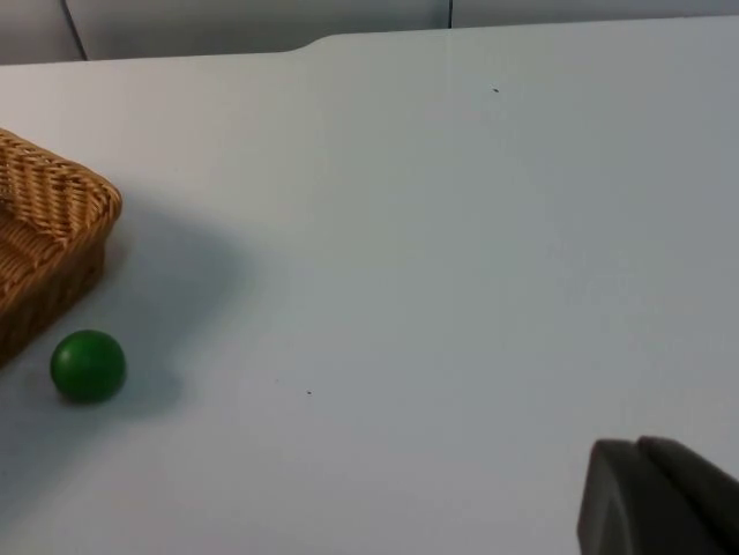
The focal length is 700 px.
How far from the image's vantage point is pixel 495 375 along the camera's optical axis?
46.3cm

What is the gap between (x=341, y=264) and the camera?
53.1 cm

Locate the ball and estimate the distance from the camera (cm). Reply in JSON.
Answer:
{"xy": [88, 365], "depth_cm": 43.9}

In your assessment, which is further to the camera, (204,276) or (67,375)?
(204,276)

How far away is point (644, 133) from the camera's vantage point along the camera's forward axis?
619 millimetres

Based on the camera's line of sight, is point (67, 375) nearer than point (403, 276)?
Yes

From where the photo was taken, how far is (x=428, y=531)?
39.7 centimetres

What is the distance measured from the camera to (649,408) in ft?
1.455

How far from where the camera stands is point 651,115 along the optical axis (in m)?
0.635

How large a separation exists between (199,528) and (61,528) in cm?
7.9

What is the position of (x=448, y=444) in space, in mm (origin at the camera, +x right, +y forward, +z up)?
(49, 431, -90)

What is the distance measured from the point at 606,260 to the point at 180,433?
326 mm

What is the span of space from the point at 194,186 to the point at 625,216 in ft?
1.149

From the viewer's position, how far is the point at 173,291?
51.9 centimetres

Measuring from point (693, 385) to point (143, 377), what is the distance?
14.07 inches

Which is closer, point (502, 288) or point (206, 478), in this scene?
point (206, 478)

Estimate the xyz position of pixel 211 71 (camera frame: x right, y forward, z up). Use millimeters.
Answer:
(-155, 705, 225)

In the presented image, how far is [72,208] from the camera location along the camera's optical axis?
0.525 meters
